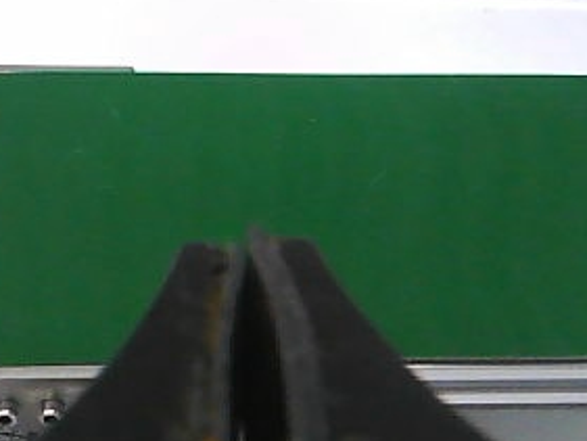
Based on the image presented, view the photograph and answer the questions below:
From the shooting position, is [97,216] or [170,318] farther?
[97,216]

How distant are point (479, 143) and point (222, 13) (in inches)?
8.92

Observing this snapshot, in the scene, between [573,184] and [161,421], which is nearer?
[161,421]

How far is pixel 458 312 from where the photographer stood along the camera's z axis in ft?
1.158

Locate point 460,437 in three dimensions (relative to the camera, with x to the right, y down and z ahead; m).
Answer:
(0.012, 0.016, 0.079)

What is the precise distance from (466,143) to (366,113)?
4.2 cm

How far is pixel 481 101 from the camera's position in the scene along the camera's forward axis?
17.09 inches

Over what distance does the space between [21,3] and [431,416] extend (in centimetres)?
54.5

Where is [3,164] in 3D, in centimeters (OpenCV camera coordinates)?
(-11.0, -2.1, 38.6)

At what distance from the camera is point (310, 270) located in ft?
0.362

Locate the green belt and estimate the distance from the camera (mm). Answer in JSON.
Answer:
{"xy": [445, 205], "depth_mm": 388}

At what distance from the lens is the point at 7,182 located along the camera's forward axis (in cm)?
37.9

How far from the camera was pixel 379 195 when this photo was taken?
39.0 cm

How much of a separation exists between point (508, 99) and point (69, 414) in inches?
14.89

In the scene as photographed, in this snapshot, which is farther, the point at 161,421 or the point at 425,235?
the point at 425,235

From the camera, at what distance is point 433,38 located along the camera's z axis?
586 millimetres

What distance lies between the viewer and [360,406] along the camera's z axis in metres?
0.082

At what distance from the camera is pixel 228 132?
40.9 cm
